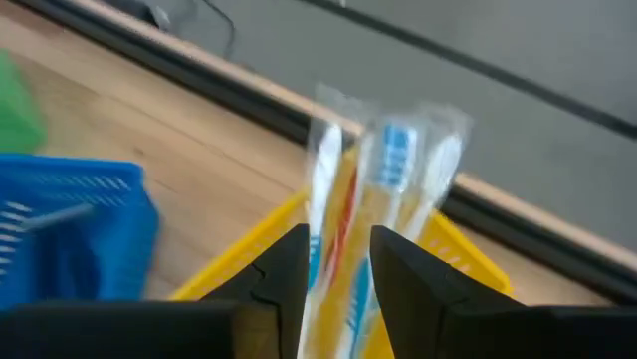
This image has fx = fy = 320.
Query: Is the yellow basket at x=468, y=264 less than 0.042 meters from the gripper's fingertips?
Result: no
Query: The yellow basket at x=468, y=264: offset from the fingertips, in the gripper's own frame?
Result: right 0.068 meters, down 0.044 meters, forward 0.047 meters
